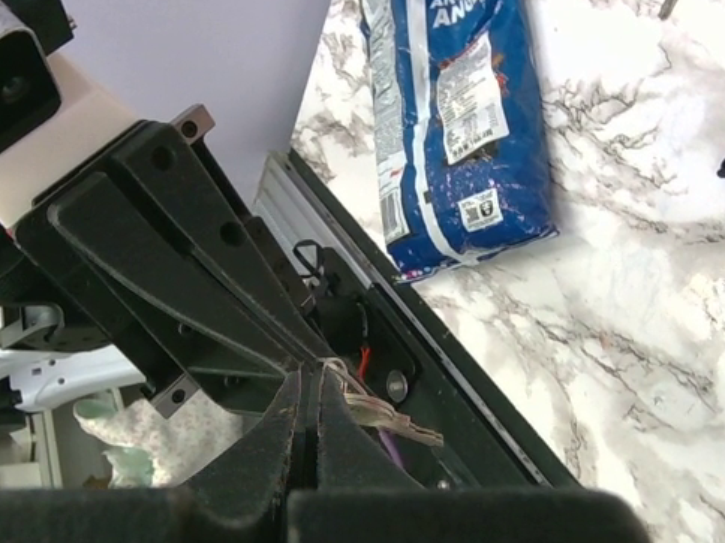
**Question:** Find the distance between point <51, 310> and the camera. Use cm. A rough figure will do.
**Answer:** 30 centimeters

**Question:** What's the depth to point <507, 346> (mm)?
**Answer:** 460 millimeters

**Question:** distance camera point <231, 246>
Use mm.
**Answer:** 195 millimeters

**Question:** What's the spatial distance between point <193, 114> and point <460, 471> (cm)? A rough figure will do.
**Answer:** 40 centimeters

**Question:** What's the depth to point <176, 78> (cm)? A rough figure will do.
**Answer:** 66 centimeters

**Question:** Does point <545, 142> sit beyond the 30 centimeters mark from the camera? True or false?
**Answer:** true

